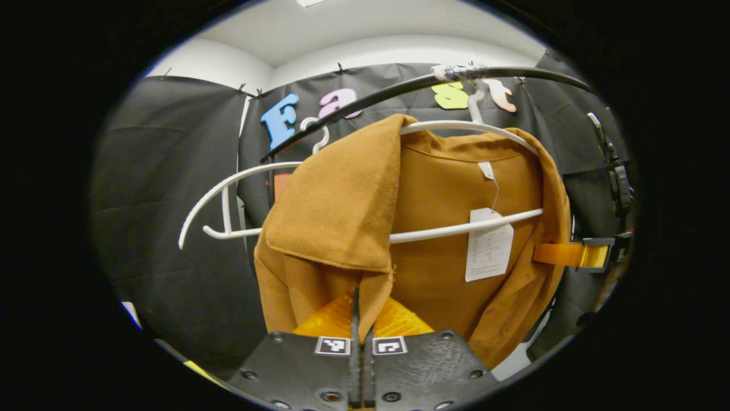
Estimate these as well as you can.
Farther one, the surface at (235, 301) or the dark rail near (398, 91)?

the surface at (235, 301)

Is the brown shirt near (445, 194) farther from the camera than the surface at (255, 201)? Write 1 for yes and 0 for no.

0

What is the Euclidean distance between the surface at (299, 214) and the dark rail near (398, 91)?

roughly 0.167 m

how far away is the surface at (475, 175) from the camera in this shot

roughly 0.138 m

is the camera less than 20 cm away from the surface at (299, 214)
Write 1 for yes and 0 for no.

1

